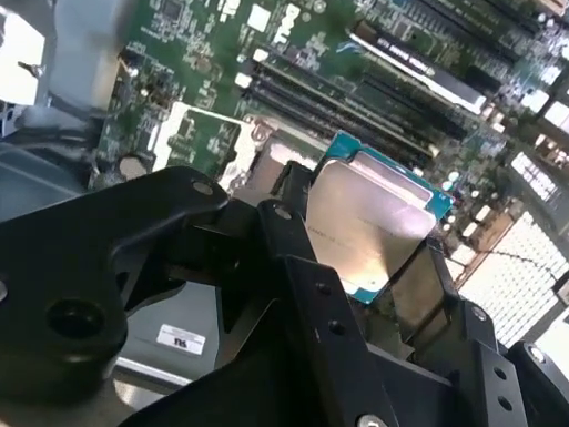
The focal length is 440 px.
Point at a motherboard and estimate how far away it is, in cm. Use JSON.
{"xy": [408, 61], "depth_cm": 24.5}
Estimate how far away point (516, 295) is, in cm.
30.0
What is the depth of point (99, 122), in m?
0.347
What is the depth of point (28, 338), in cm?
5.5
